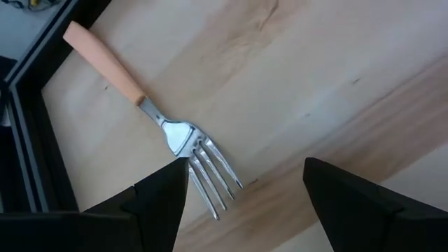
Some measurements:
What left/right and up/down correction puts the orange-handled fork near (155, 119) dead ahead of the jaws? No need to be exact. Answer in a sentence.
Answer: You'd go 56 mm left and 11 mm up.
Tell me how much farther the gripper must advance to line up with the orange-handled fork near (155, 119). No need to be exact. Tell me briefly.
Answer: Roughly 42 mm ahead of the tips.
